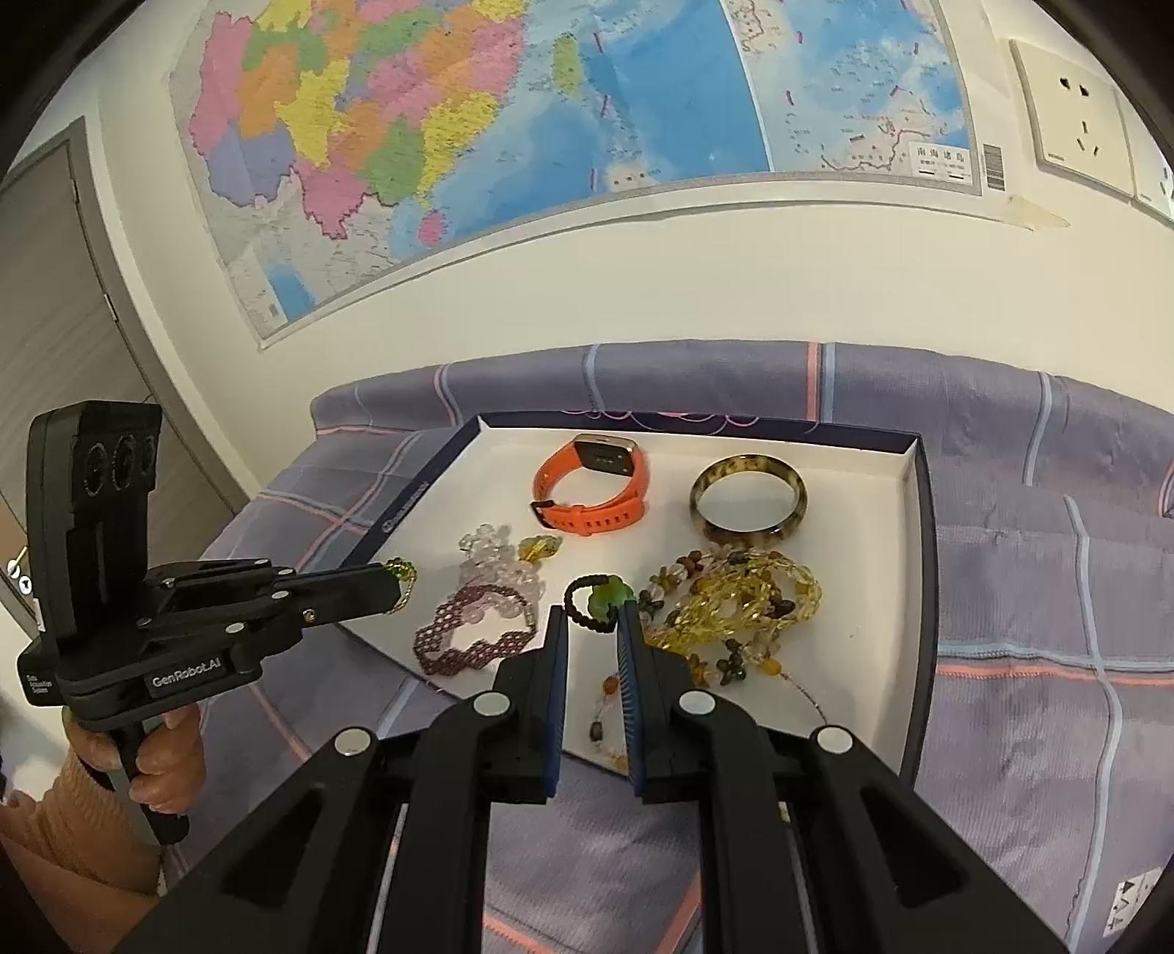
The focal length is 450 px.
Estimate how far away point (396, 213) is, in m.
0.318
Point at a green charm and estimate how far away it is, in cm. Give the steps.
Position in the image: (613, 594)
Endpoints: (589, 613), (624, 583)
Size in the image = √((624 - 589)² + (613 - 583)²) = 46 px
Actual size ≈ 1.4 cm
Distance = focal length × actual size / size in the image = 450 × 1.4 / 46 = 13.7 cm
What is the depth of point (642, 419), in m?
0.264
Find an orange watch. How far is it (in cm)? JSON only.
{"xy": [596, 452], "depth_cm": 26.7}
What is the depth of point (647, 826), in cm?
13.2
